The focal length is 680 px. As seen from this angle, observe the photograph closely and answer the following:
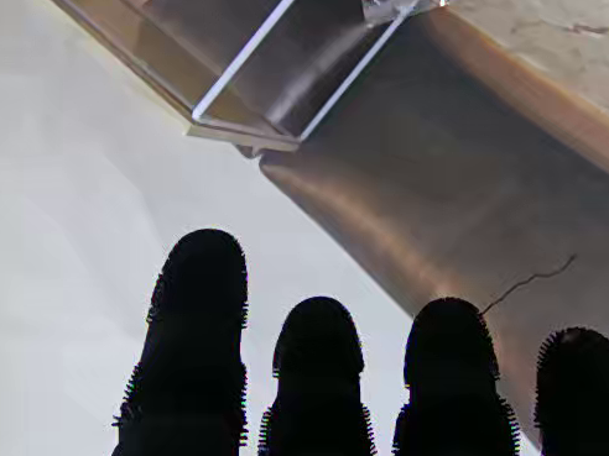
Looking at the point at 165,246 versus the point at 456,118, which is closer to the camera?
the point at 456,118

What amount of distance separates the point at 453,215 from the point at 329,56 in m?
0.195

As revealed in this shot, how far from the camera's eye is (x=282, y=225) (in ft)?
1.960

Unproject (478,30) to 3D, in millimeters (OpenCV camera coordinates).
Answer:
(148, -168, 561)

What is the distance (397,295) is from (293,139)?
168mm

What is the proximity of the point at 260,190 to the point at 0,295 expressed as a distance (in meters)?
0.317

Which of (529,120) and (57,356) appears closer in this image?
(529,120)

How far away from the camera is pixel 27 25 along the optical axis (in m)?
0.813

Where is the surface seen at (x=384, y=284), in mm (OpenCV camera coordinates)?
(65, 45, 548)

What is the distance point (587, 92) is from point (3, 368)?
0.604 metres

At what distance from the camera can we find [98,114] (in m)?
0.726

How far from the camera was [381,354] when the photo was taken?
534 mm

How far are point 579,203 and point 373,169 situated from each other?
0.168m

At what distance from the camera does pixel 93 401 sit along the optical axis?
0.639 meters

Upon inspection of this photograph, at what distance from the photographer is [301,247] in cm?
58.6

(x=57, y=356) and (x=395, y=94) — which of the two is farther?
(x=57, y=356)

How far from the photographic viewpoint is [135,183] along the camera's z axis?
680mm

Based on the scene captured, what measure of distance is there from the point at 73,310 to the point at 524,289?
0.428 metres

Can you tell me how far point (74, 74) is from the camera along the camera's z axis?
2.483 ft

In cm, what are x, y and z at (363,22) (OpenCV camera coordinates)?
(5.4, -18.9, 61.1)

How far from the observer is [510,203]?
0.522 m
